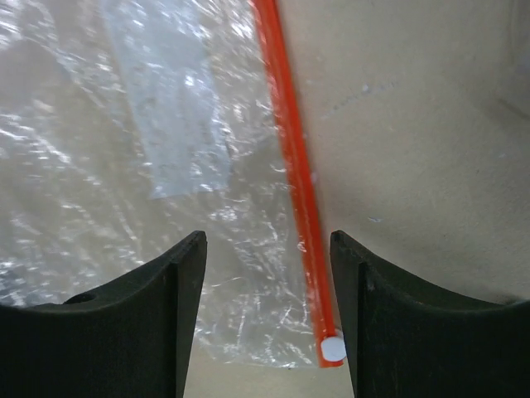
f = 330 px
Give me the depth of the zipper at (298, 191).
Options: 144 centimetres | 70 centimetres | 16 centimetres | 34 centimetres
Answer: 16 centimetres
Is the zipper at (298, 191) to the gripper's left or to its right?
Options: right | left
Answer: right
